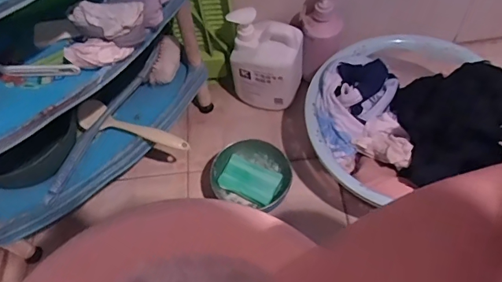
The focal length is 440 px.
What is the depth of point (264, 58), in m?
0.87
